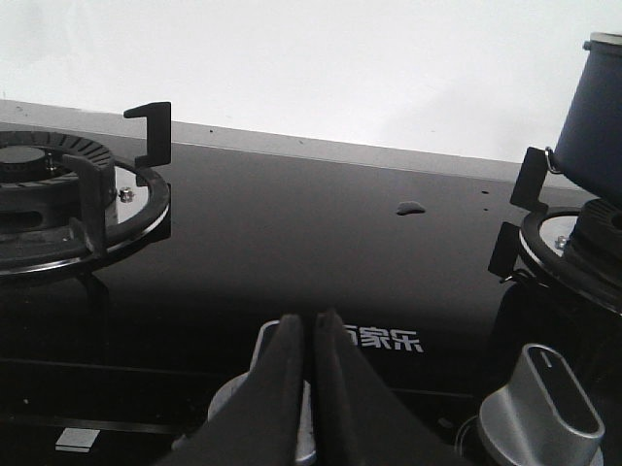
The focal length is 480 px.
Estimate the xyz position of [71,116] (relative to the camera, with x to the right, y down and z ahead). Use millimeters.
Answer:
(-253, -103, 509)

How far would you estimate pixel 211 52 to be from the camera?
0.515 m

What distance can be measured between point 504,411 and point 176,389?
0.125 metres

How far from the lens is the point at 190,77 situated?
0.525m

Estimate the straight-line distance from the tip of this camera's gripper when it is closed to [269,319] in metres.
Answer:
0.128

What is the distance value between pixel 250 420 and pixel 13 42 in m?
0.569

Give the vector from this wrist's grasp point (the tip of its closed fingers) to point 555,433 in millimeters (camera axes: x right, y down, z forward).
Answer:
(76, 35, 33)

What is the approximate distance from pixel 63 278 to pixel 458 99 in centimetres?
45.0

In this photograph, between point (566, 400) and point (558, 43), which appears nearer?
point (566, 400)

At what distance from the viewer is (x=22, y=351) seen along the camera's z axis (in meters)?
0.202

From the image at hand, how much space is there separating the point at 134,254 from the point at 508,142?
0.459m

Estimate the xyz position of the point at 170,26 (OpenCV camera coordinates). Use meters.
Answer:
(-0.147, -0.195, 0.503)

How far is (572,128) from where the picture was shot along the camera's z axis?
1.031 feet

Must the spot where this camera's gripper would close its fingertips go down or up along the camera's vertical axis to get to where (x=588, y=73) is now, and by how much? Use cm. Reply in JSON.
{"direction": "up", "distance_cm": 12.1}

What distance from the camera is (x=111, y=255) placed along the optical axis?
0.274 meters

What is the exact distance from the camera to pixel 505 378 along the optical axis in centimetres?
22.3

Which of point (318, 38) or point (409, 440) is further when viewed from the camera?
point (318, 38)

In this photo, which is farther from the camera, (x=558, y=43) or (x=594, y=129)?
(x=558, y=43)

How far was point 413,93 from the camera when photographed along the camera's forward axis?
21.43 inches

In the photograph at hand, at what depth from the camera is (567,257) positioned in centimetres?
32.8

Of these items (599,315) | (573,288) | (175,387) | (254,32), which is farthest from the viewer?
(254,32)

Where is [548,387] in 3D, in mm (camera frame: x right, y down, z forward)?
(78, 57, 159)

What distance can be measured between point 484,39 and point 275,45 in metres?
0.226

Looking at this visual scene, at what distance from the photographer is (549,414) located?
152mm

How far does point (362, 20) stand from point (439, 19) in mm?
83

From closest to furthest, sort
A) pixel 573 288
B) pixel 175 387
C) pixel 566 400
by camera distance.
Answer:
pixel 566 400 → pixel 175 387 → pixel 573 288

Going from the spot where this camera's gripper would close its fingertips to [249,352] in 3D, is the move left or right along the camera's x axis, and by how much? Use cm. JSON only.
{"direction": "left", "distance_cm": 2.8}
